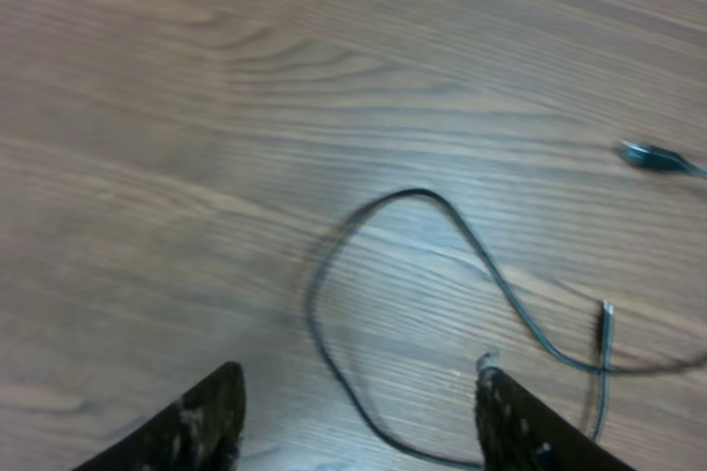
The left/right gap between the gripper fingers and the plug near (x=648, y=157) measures 211 mm right.
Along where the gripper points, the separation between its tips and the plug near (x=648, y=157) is 239 mm.
